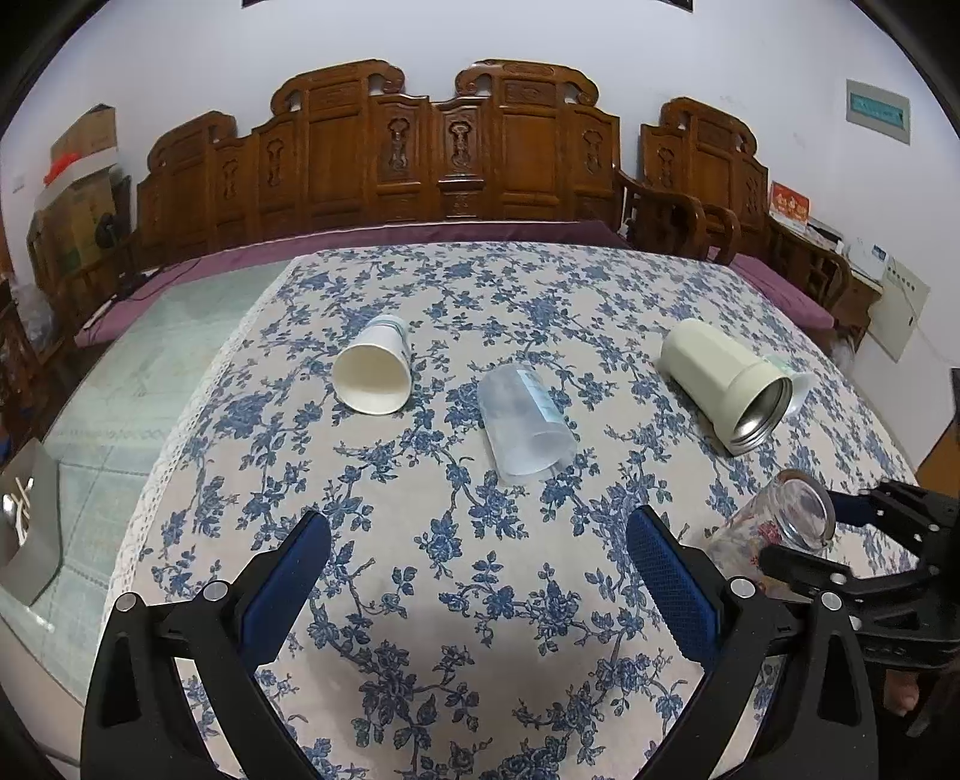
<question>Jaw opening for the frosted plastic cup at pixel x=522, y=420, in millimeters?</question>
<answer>approximately 56 mm</answer>
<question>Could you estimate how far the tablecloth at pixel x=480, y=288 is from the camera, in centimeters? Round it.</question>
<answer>approximately 51 cm</answer>
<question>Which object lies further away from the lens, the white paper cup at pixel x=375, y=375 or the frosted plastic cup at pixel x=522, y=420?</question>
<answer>the white paper cup</answer>
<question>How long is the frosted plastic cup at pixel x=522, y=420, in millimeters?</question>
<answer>approximately 94 mm</answer>
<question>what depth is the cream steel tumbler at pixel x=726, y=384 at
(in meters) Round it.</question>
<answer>approximately 0.27 m</answer>
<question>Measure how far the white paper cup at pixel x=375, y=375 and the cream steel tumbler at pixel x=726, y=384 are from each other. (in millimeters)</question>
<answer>approximately 303 mm</answer>
